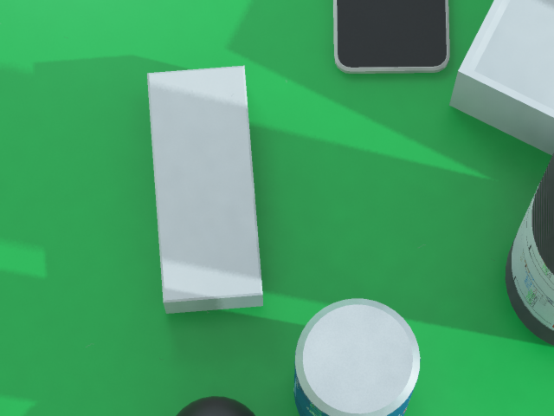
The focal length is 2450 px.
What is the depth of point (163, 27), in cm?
145.6
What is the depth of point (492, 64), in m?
1.448
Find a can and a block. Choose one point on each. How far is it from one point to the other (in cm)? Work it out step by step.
Can: pixel (356, 361), depth ≈ 129.0 cm
Block: pixel (204, 190), depth ≈ 139.6 cm
Offset across the image ≈ 12.3 cm
Depth offset = 139.6 − 129.0 = 10.6 cm
Total distance = √(offset across the image² + depth offset²) = √(12.3² + 10.6²) = 16.2 cm
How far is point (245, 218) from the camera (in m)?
1.392
